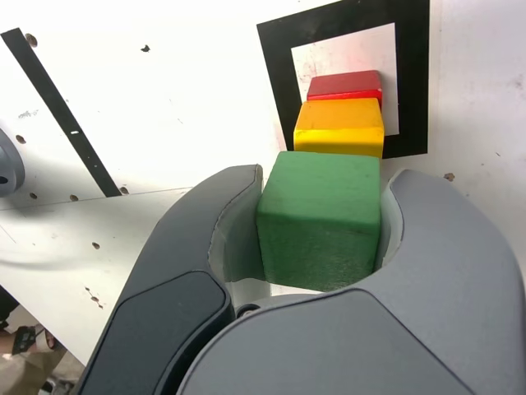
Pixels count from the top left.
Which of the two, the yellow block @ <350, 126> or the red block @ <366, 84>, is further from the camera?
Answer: My answer is the red block.
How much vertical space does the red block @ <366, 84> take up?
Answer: It stands 3.9 centimetres high.
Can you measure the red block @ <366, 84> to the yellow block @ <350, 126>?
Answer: Close to 5.0 centimetres.
